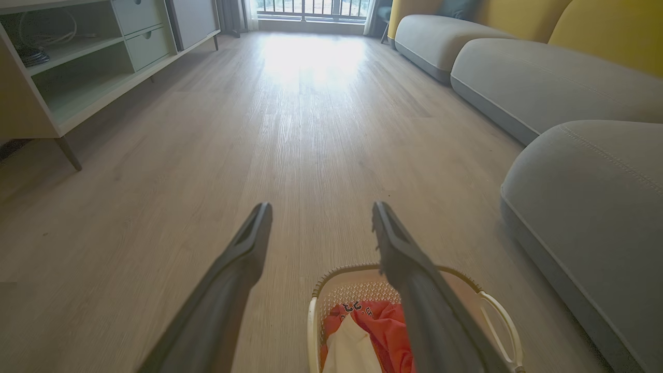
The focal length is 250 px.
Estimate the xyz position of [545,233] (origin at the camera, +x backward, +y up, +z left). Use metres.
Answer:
(-0.550, -0.124, -0.485)

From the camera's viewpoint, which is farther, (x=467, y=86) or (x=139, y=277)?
(x=467, y=86)

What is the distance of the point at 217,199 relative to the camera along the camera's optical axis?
799 millimetres

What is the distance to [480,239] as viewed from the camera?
71.3cm

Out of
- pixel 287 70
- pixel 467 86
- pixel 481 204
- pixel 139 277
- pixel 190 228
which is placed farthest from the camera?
pixel 287 70

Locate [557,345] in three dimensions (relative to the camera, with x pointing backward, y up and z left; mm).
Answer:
(-495, -346, -474)

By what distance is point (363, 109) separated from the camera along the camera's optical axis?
1.41 m

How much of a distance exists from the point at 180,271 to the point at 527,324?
800 mm

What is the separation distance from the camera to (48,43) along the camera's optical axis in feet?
2.88

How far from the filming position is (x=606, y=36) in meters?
1.20

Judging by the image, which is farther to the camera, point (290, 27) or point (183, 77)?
point (290, 27)

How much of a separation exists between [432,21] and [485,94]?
1049 millimetres

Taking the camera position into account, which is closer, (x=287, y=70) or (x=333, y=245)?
(x=333, y=245)

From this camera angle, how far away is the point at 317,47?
2.60 m

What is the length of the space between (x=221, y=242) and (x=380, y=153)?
687mm

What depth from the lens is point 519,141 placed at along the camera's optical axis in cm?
116.4

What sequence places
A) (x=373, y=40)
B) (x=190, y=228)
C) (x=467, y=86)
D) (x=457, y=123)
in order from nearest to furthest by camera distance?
(x=190, y=228) → (x=457, y=123) → (x=467, y=86) → (x=373, y=40)

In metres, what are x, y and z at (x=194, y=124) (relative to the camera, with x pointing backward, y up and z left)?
(-1.187, 0.258, 0.633)

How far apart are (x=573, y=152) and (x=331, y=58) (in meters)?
2.12

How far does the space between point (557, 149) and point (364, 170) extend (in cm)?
56.0

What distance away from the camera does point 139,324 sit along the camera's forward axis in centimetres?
50.6

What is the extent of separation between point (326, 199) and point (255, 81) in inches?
48.37

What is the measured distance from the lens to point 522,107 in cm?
108.8
